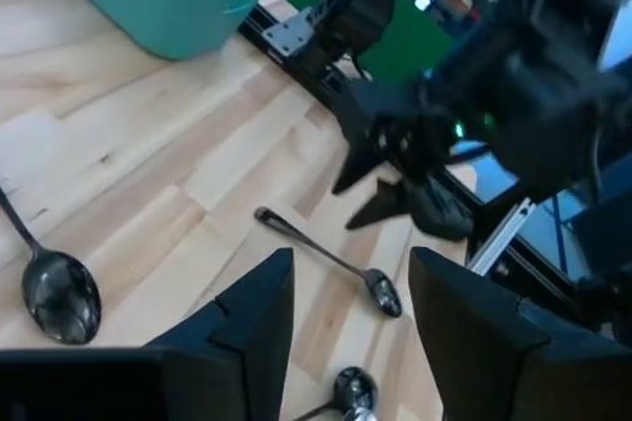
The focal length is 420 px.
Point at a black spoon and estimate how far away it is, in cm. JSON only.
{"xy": [378, 282], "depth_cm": 46.8}
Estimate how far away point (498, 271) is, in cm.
67.8
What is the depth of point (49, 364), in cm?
3.5
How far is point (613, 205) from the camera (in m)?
2.903
